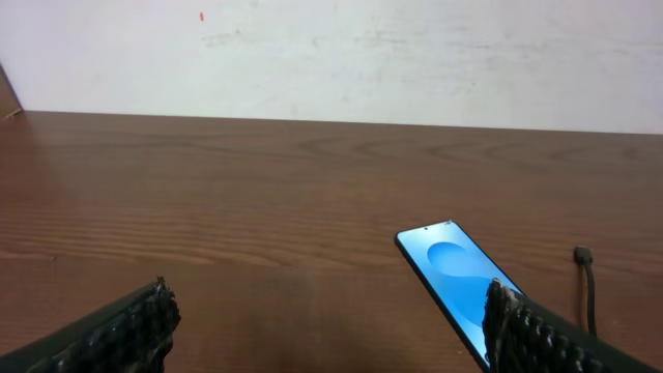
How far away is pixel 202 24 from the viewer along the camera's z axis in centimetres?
52.3

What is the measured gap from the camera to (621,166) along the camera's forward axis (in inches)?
20.27

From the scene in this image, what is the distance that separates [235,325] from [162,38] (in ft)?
1.581

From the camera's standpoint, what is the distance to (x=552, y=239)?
365mm

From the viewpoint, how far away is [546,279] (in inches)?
12.52

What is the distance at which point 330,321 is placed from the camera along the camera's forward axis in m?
0.272

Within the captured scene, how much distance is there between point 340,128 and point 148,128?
0.322 metres

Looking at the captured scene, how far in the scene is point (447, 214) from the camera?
1.296 ft

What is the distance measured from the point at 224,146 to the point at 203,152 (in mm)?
33

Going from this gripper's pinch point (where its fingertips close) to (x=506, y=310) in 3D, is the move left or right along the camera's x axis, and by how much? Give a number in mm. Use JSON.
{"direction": "right", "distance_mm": 48}

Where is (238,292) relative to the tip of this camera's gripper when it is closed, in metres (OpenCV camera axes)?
(-0.082, 0.058, 0.197)

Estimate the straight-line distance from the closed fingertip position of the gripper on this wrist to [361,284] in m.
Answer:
0.218

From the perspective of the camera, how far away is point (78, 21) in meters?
0.521

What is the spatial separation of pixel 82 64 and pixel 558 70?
0.802 m

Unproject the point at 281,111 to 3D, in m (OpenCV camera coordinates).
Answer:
(-0.095, -0.135, 0.601)

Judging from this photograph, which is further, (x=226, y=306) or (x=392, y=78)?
(x=392, y=78)

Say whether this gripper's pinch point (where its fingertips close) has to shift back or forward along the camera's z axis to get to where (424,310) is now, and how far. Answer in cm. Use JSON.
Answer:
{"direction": "forward", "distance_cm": 18.9}

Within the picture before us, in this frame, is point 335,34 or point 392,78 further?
point 392,78

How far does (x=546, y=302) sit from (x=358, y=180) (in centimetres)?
24.6

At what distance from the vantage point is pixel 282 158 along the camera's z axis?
495 mm

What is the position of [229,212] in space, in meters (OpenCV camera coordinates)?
(-0.120, 0.030, 0.383)

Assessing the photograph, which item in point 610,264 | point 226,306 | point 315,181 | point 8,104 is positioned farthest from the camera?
point 8,104

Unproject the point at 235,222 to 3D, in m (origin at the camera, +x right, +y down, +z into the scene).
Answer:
(-0.108, 0.039, 0.370)

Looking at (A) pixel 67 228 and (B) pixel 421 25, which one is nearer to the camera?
(A) pixel 67 228

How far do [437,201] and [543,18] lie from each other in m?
0.359

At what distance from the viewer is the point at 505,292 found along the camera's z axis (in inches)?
3.68

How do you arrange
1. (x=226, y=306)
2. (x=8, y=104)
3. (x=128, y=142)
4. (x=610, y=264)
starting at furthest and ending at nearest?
(x=8, y=104)
(x=128, y=142)
(x=610, y=264)
(x=226, y=306)
